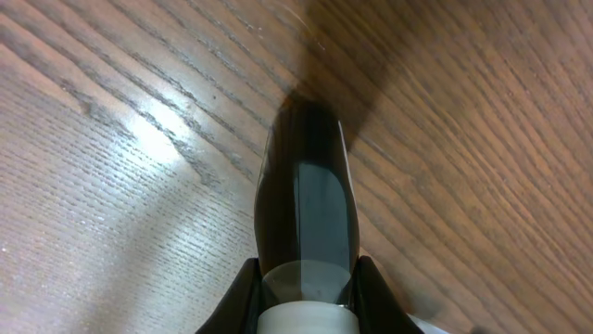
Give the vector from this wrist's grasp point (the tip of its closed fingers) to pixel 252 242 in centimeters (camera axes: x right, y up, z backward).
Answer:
(-2.7, -1.1, -8.6)

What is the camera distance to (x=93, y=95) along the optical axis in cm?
13.4

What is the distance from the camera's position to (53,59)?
0.126m

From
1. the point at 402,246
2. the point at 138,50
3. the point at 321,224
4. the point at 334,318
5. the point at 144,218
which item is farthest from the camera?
the point at 402,246

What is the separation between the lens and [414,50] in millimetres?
137

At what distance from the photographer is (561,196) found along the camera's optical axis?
0.184m

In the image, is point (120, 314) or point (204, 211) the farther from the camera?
point (120, 314)

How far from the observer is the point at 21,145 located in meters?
0.142

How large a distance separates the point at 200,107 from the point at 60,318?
180 mm

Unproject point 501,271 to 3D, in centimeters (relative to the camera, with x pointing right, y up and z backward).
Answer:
(14.4, -7.4, -21.2)

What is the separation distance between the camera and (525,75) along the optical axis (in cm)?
14.7

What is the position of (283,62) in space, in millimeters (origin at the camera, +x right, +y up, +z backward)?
(-7, 47, -135)

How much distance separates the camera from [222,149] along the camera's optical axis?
15.2 centimetres

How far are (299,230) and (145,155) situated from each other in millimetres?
103

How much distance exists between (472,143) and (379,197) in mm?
57

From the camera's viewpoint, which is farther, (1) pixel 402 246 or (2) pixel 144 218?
(1) pixel 402 246

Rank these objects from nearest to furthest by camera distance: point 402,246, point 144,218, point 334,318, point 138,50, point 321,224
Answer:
point 334,318
point 321,224
point 138,50
point 144,218
point 402,246

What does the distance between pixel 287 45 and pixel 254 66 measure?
1.7 cm

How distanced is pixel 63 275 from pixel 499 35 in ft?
0.888

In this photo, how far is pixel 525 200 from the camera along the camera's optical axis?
184mm

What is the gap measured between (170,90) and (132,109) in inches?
0.81

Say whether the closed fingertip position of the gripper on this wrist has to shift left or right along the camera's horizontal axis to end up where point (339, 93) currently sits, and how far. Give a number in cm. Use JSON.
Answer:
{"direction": "right", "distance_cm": 2.0}

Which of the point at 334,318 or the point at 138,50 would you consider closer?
the point at 334,318

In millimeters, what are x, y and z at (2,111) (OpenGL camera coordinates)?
(-134, 25, -135)

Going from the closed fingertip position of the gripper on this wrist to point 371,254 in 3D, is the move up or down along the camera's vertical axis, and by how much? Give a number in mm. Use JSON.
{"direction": "down", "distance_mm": 22}

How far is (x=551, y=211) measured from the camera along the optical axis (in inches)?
7.46

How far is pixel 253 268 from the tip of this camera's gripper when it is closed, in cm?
1.6
